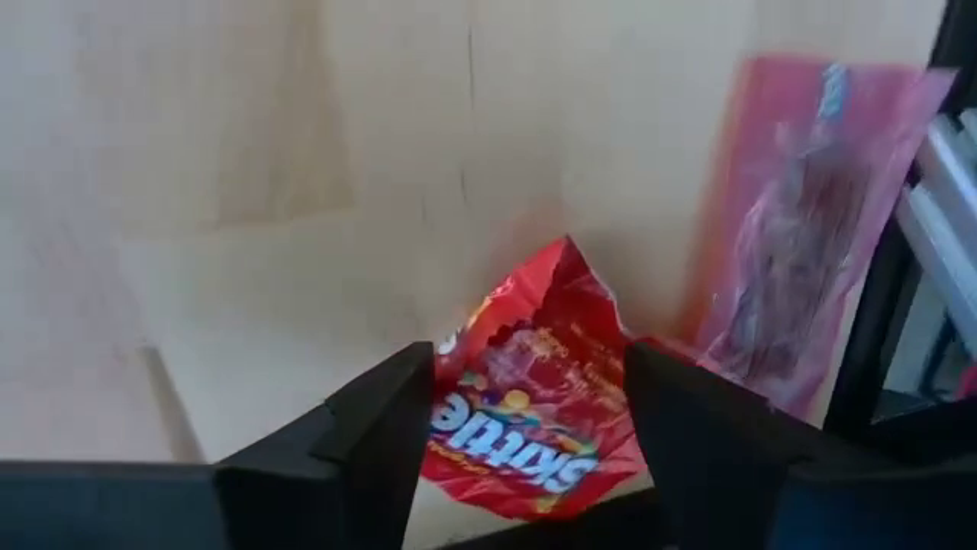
1. I'm wondering whether the red candy packet at pixel [527, 413] is less wide than 3 centimetres. Write 1 for yes and 0 for no.
0
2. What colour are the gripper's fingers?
Black
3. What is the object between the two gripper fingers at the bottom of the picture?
A Skittles candy packet
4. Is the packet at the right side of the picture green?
No, it is pink
